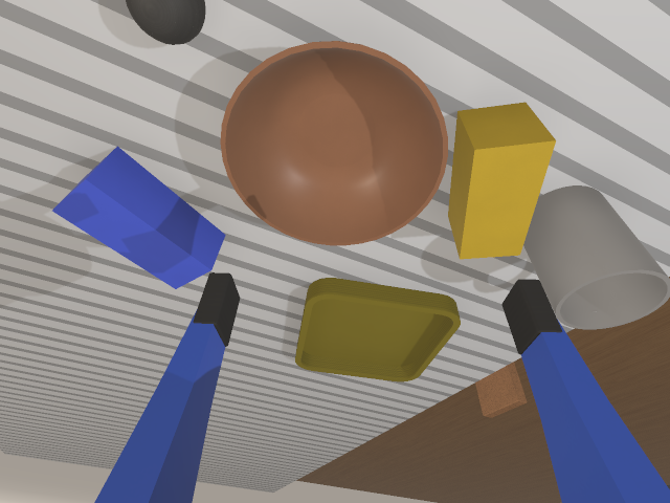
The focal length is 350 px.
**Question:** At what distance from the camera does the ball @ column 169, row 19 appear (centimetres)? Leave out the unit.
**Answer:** 17.8

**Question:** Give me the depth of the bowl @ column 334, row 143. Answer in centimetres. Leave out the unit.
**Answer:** 26.0

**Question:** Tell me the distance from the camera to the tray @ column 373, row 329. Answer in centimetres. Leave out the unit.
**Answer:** 44.4

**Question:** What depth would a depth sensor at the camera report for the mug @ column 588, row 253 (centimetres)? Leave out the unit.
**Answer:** 23.6

